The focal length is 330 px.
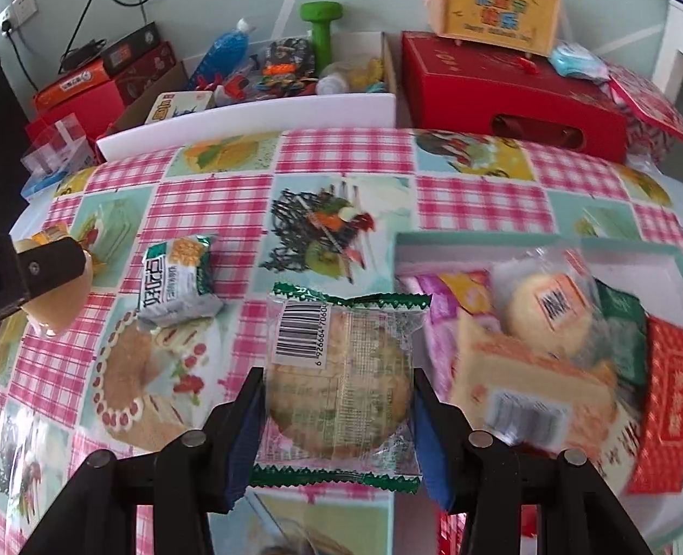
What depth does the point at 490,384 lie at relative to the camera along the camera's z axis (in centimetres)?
11.7

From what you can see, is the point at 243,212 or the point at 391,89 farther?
the point at 391,89

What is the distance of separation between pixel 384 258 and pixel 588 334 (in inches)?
5.95

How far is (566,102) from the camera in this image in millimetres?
326

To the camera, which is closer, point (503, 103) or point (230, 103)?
point (503, 103)

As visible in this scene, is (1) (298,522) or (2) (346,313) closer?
(2) (346,313)

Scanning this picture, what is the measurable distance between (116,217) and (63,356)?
15.1 centimetres

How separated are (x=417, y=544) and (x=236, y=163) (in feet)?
1.094

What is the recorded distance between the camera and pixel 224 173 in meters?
0.293

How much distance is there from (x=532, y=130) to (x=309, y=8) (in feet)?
1.299

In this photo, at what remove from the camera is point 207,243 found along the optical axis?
23.6 cm

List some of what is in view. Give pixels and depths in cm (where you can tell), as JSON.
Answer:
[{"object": "snack box", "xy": [533, 253], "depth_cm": 19.4}, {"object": "clear green-edged wrapper", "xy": [339, 383]}]

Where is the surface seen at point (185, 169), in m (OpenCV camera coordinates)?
(-0.157, -0.110, 0.300)

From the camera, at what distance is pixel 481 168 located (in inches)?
10.98

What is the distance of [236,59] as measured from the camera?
0.481 meters

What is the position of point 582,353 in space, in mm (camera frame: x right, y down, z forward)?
(140, 43, 152)

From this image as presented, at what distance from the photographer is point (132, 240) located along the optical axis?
269 millimetres

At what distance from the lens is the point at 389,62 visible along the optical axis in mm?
392
